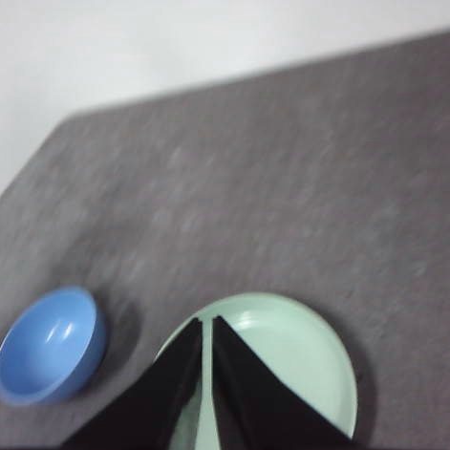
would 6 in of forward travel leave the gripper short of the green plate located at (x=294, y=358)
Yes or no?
yes
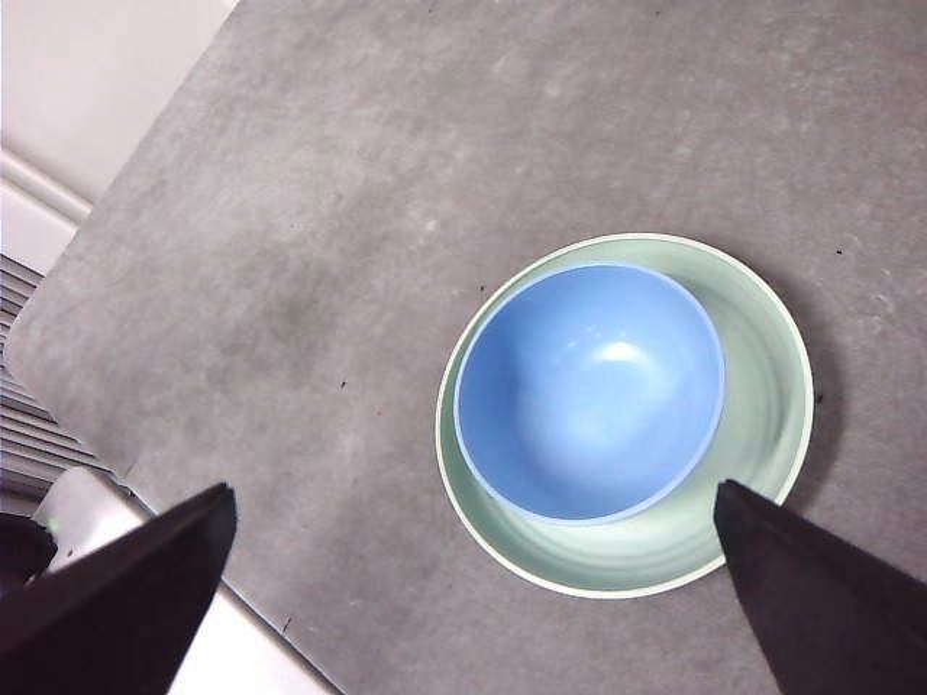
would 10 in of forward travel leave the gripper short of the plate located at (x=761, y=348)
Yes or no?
no
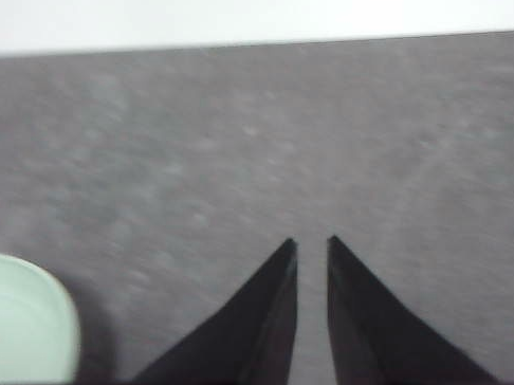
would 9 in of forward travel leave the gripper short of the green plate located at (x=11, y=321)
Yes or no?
no
